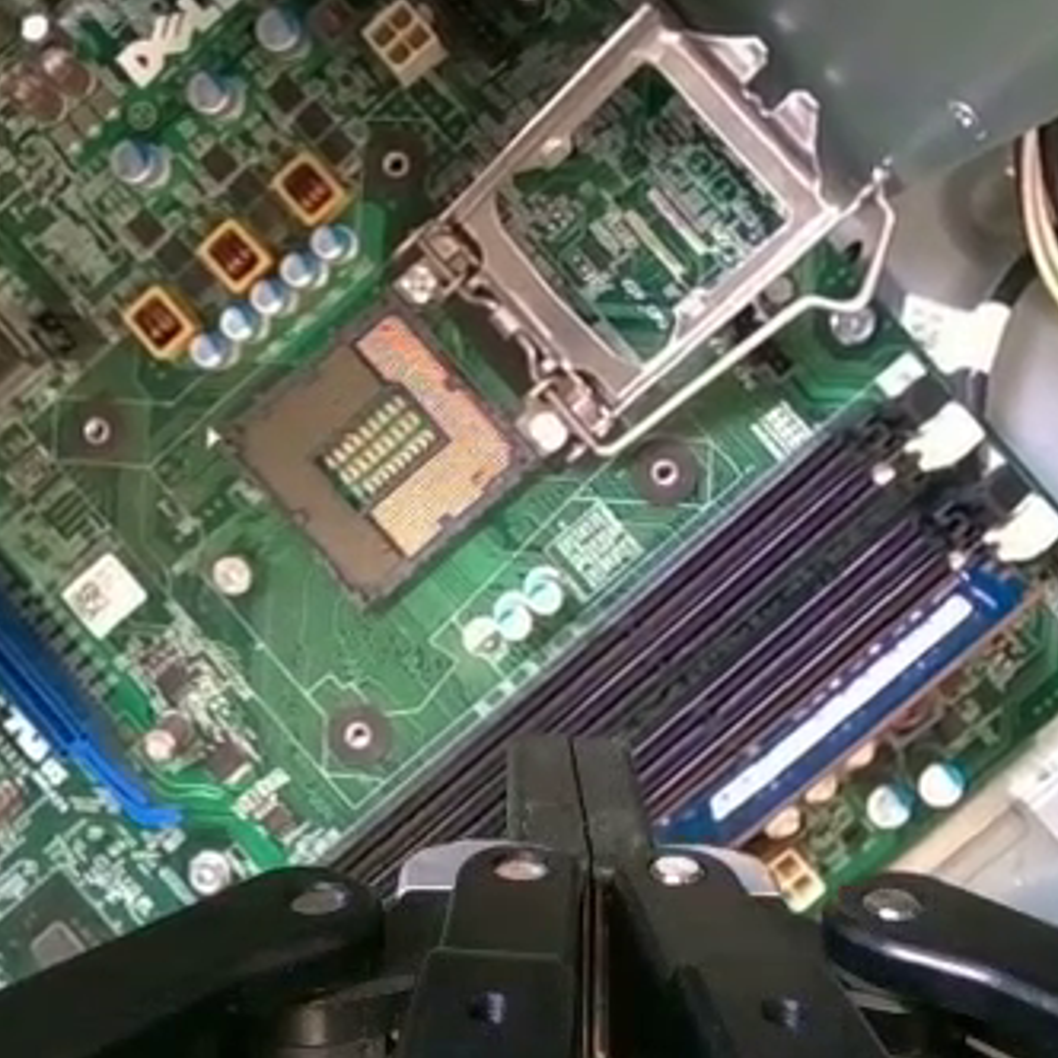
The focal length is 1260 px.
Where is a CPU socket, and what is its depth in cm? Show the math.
Position in the image: (384, 450)
Edges: (309, 369), (452, 536)
Apparent size = sqrt((452 - 309)^2 + (536 - 369)^2) = 220 px
True size ≈ 4.0 cm
Depth = focal length * true size / apparent size = 1260 * 4.0 / 220 = 22.9 cm
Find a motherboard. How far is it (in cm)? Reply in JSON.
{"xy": [100, 409], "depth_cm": 23.7}
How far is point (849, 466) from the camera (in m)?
0.223
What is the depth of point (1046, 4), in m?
0.125
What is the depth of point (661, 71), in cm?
20.8
